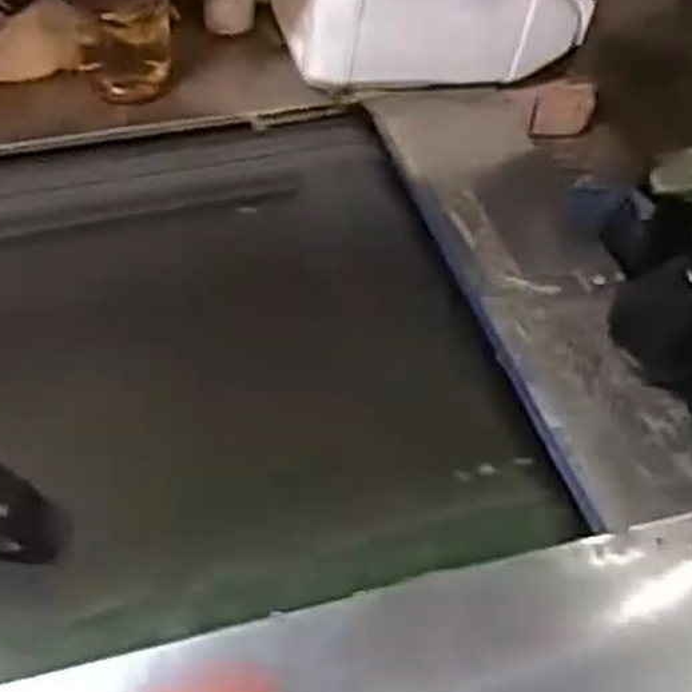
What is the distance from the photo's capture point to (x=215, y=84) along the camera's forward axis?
0.944 metres

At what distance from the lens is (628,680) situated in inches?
24.51

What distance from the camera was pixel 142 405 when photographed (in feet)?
2.783

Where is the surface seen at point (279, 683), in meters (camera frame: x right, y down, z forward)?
(-0.039, 0.199, 0.592)

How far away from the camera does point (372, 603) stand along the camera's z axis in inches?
24.41

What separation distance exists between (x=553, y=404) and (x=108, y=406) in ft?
1.211

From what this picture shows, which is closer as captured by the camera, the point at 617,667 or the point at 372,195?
the point at 617,667

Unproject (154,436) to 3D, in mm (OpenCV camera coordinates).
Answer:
(-164, 77, 849)

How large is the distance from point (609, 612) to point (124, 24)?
628 mm

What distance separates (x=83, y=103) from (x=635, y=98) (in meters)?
0.536

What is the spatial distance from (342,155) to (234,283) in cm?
16.5

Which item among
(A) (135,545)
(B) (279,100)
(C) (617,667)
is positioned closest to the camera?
(C) (617,667)

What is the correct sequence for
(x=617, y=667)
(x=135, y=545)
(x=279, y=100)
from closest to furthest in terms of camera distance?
1. (x=617, y=667)
2. (x=135, y=545)
3. (x=279, y=100)

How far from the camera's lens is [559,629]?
2.074 feet

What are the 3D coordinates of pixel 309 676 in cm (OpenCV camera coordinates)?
(-2.2, 19.6, 59.7)

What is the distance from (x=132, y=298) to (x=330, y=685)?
38.9 cm

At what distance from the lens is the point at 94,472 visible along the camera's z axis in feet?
2.736

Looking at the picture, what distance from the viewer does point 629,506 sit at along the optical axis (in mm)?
687

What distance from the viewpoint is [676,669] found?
62.8 centimetres

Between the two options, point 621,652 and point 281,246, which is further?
point 281,246

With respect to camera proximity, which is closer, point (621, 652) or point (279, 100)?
point (621, 652)

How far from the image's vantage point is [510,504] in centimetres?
69.9

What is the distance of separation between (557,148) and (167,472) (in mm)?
510
